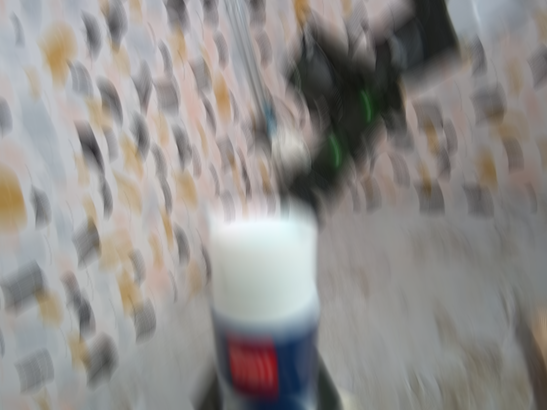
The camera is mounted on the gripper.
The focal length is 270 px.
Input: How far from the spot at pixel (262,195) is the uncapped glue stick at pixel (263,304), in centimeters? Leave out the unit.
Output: 83.0
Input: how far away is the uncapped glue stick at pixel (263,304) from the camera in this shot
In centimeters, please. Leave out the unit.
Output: 5.2
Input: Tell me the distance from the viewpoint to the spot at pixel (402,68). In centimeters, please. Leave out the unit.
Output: 26.0
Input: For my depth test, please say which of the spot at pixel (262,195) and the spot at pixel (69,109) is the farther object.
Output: spot at pixel (262,195)
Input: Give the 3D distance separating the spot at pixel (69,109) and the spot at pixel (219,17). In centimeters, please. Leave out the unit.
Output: 43.2
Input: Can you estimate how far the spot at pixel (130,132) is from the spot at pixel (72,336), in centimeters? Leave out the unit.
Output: 37.8
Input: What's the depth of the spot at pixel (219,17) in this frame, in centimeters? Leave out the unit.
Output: 71.5
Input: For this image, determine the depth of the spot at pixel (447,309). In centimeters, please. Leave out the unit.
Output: 40.6
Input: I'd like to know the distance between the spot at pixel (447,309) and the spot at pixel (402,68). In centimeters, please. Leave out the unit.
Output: 33.9
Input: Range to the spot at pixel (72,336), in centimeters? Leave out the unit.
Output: 48.0
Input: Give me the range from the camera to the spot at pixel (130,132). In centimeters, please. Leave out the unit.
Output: 55.5
